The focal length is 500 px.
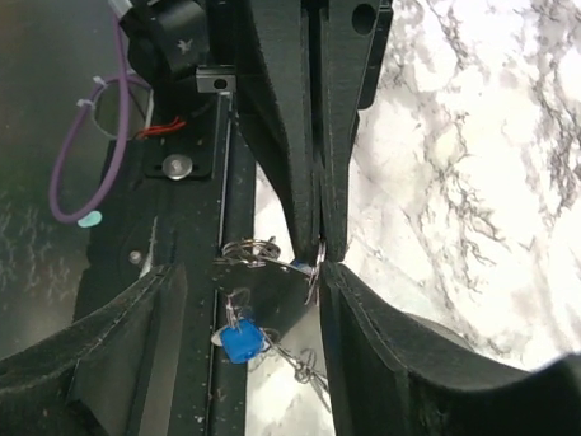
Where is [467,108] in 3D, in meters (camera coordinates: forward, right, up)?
(0.534, 0.187, 0.116)

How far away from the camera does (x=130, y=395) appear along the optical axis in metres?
0.092

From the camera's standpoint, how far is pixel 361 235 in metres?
0.466

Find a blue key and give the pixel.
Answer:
(242, 343)

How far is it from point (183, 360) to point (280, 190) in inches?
11.05

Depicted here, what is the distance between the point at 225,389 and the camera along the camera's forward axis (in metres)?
0.406

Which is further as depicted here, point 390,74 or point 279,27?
point 390,74

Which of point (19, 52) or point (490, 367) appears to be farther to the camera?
point (19, 52)

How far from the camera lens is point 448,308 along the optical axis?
433mm

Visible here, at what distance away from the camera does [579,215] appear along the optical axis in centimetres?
47.4

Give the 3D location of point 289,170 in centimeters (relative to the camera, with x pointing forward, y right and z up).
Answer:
(16.5, -0.1, 1.6)

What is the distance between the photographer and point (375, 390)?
0.243ft

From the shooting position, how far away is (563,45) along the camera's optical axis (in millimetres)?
575

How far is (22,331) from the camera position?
42.5 cm

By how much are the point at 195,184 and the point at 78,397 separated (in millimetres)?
433

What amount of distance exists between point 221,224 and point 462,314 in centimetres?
22.9

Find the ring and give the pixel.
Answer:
(313, 273)

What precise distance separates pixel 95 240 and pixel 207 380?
0.559 ft

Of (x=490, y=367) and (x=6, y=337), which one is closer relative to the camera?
(x=490, y=367)

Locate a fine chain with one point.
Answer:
(303, 367)
